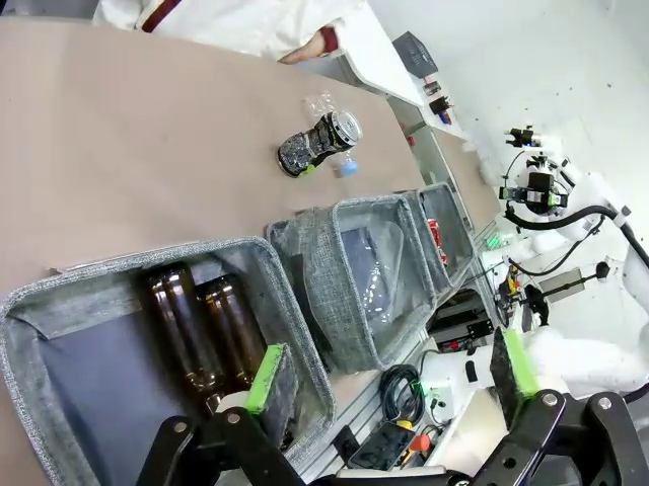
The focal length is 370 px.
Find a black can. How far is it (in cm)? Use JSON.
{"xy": [337, 132], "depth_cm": 48.5}
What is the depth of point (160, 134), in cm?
40.0
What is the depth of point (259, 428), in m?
0.094
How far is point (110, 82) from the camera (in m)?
0.357
